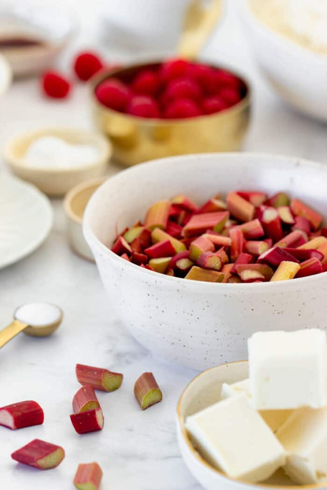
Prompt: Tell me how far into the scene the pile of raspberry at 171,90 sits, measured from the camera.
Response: 0.648m.

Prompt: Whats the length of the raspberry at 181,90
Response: 0.022m.

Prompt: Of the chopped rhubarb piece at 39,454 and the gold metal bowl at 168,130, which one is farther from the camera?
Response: The gold metal bowl.

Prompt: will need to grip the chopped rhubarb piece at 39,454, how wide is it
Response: 0.012m.

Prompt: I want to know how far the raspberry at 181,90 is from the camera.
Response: 0.645m.

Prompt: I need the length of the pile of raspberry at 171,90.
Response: 0.094m.

